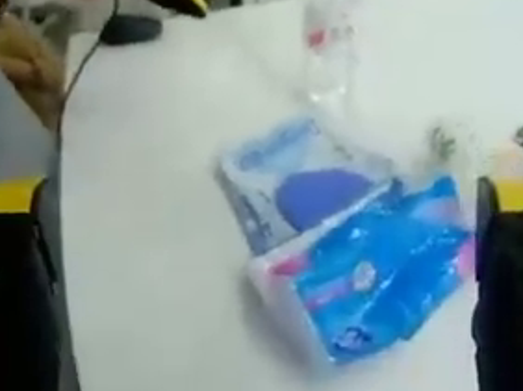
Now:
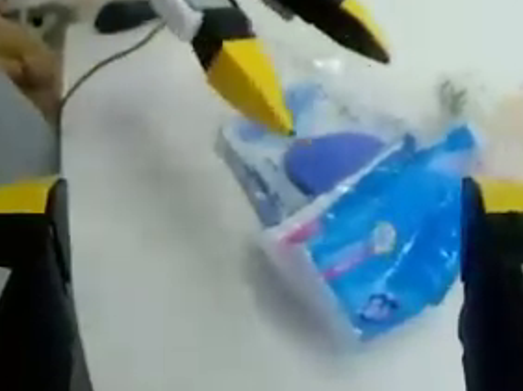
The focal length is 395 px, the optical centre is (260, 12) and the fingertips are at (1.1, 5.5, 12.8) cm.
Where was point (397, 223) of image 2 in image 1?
[378, 262]
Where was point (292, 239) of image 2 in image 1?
[278, 271]
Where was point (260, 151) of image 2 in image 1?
[254, 182]
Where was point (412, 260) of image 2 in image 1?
[388, 296]
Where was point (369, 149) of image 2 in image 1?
[358, 187]
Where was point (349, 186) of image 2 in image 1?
[336, 223]
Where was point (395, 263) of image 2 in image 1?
[372, 298]
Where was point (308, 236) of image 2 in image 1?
[294, 269]
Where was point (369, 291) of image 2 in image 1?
[346, 324]
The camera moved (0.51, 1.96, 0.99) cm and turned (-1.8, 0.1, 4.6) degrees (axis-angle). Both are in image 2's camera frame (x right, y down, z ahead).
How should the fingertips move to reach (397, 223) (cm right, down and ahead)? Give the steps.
In image 1: (378, 262)
Lens distortion: too large to triangulate
Estimated depth: about 18.0 cm
Right of the camera: about 7.3 cm
Down from the camera: about 11.3 cm
From the fingertips = (right, down, depth) - fingertips = (7.3, 11.3, 18.0) - (1.1, 5.5, 12.8) = (6.2, 5.8, 5.2) cm
Would the fingertips close on that exact spot? no
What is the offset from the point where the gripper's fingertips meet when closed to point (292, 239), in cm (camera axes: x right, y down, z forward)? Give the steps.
In image 1: (278, 271)
Lens distortion: too large to triangulate
Estimated depth: about 20.3 cm
Right of the camera: about 1.9 cm
Down from the camera: about 13.4 cm
From the fingertips = (right, down, depth) - fingertips = (1.9, 13.4, 20.3) - (1.1, 5.5, 12.8) = (0.8, 7.9, 7.5) cm
Would the fingertips close on that exact spot? no
